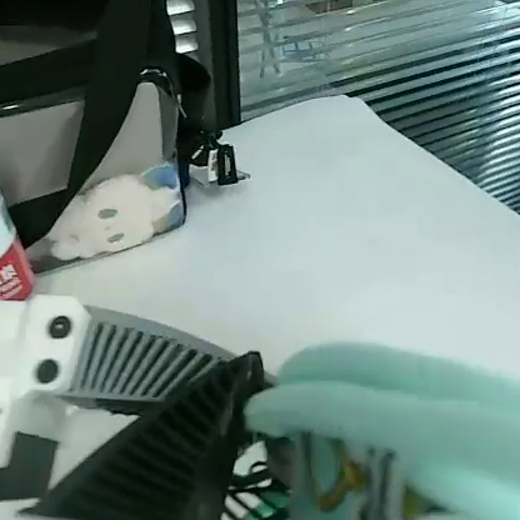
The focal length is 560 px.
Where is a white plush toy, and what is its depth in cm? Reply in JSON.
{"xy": [116, 221], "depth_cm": 51.9}
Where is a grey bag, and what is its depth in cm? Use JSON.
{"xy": [54, 90], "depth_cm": 42.6}
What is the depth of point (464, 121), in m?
0.979
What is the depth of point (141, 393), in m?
0.139
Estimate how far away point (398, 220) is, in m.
0.585
